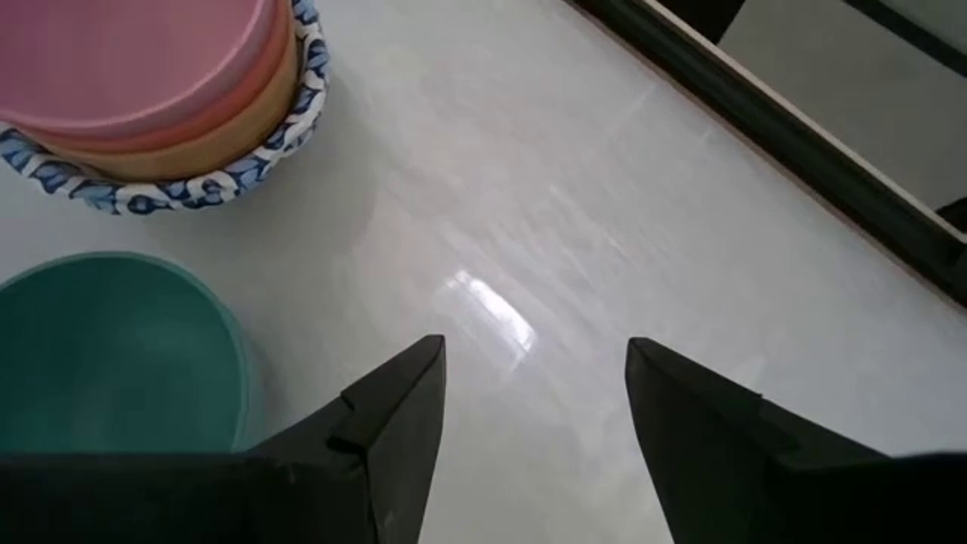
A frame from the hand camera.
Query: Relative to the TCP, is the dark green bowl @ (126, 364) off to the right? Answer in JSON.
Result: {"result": false}
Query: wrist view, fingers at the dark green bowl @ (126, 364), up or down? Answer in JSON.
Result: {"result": "down"}
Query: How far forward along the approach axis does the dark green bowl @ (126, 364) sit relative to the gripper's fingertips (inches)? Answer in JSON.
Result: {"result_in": 5.8}
